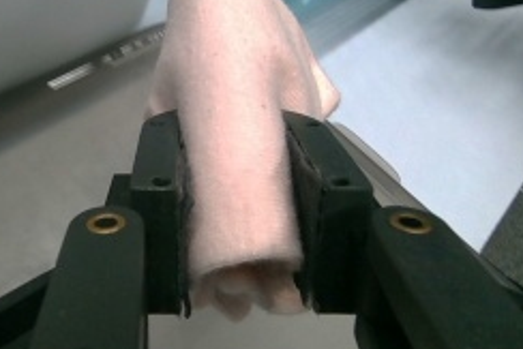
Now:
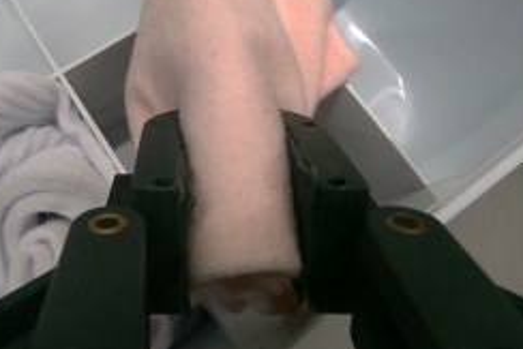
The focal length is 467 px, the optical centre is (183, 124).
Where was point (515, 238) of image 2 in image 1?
hidden
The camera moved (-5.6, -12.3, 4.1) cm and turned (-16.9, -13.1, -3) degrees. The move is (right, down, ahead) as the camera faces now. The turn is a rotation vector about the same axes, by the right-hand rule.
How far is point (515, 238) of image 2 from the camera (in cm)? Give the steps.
Match in image 1: hidden, so can't triangulate
Depth ≈ 16.6 cm
